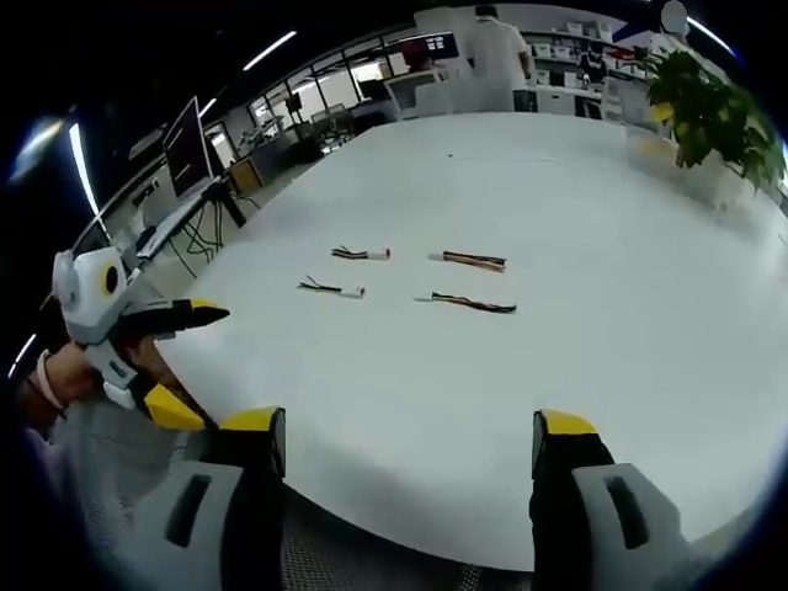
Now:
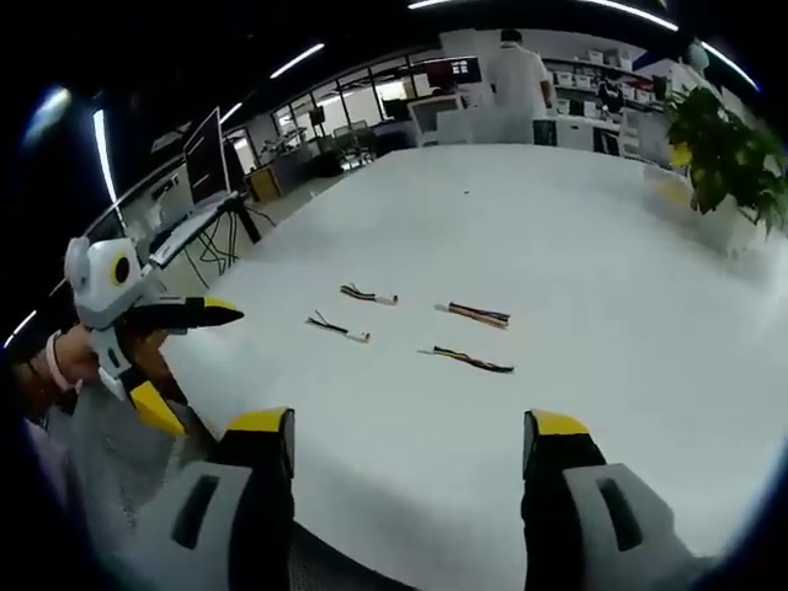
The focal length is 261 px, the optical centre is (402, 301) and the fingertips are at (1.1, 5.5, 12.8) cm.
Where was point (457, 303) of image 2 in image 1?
[451, 251]
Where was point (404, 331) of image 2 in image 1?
[399, 282]
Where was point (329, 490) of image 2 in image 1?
[324, 469]
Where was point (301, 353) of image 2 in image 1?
[294, 320]
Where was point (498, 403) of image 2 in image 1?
[503, 343]
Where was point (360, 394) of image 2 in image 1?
[358, 349]
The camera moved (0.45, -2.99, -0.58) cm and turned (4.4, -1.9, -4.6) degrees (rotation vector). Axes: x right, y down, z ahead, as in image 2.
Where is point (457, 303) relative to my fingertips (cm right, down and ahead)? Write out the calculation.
Same point in image 1: (451, 251)
Lens distortion: small
Without the rotation = (451, 251) rotated by (-4.4, 1.9, 4.6) degrees = (462, 276)
Shift in y = 276 - 303 = -27 px
Pixels from centre = 276 - 301 = -25 px
Depth = (focal length · move down - pixels from centre · move ahead) / shift = (261 · (-2.99) - (-25) · (-0.58)) / (-27) = (-780.39 - 14.5) / (-27) = -794.89 / (-27) = 29.4 cm
Right of the camera = (x - centre x) · depth / focal length = (457 - 402) · 29.4 / 261 = 6.2 cm
Down from the camera = (y - centre y) · depth / focal length = (303 - 301) · 29.4 / 261 = 0.2 cm
Offset = (right, down, depth) - fingertips = (6.2, 0.2, 29.4) - (1.1, 5.5, 12.8) = (5.1, -5.3, 16.6) cm
Between the fingers? no
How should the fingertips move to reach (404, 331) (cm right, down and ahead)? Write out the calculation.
Same point in image 1: (399, 282)
Lens distortion: small
Without the rotation = (399, 282) rotated by (-4.4, 1.9, 4.6) degrees = (408, 302)
Shift in y = 302 - 331 = -29 px
Pixels from centre = 302 - 301 = 1 px
Depth = (focal length · move down - pixels from centre · move ahead) / shift = (261 · (-2.99) - 1 · (-0.58)) / (-29) = (-780.39 - (-0.58)) / (-29) = -779.81 / (-29) = 26.9 cm
Right of the camera = (x - centre x) · depth / focal length = (404 - 402) · 26.9 / 261 = 0.2 cm
Down from the camera = (y - centre y) · depth / focal length = (331 - 301) · 26.9 / 261 = 3.1 cm
Offset = (right, down, depth) - fingertips = (0.2, 3.1, 26.9) - (1.1, 5.5, 12.8) = (-0.9, -2.4, 14.1) cm
Between the fingers? no
